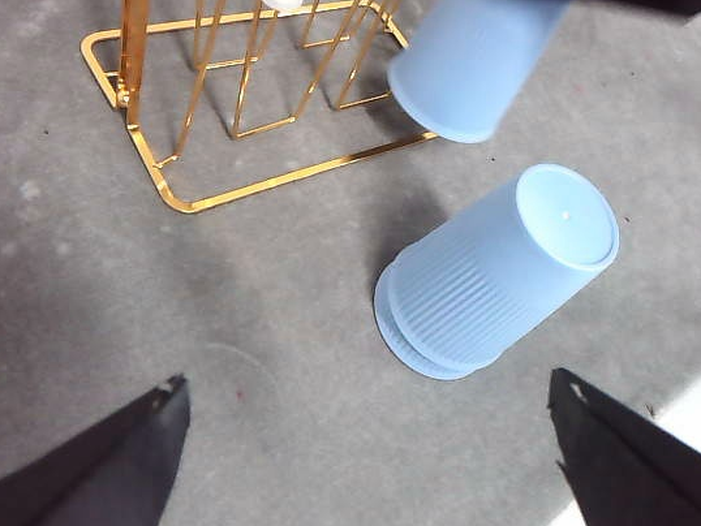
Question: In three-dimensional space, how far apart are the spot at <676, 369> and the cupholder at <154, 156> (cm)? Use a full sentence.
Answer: A string stretched from the spot at <676, 369> to the cupholder at <154, 156> would measure 38.5 centimeters.

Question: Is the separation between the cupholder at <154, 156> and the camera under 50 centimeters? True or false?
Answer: True

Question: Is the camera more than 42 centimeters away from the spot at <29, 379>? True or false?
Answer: False

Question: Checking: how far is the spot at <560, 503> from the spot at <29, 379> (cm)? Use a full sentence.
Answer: In the real scene, the spot at <560, 503> and the spot at <29, 379> are separated by 29.1 centimeters, point to point.

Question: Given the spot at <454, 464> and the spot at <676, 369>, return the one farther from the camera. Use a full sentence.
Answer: Depth comparison of the spot at <454, 464> and the spot at <676, 369>: the farther is the spot at <676, 369>.

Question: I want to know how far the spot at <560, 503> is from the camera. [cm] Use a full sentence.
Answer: The distance from the camera to the spot at <560, 503> is 34.7 centimeters.

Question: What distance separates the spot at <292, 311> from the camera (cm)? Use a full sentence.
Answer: Along the camera's viewing axis, the spot at <292, 311> is 33.4 centimeters out.

